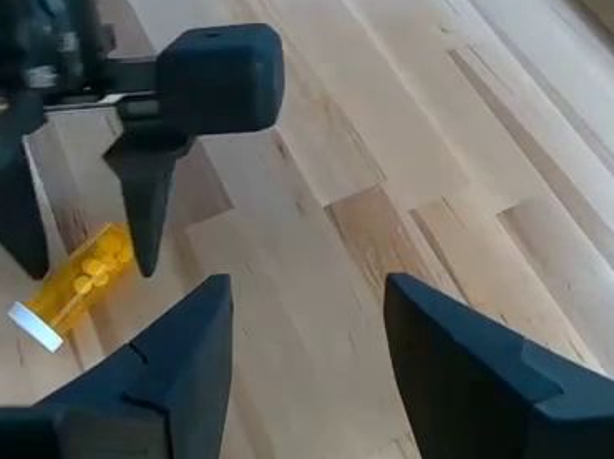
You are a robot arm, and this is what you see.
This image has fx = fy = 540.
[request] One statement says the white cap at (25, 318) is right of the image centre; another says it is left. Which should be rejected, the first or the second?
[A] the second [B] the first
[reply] B
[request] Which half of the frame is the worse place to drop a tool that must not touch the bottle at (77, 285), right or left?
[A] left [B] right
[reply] A
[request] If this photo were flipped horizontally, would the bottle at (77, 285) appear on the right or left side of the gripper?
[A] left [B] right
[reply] B
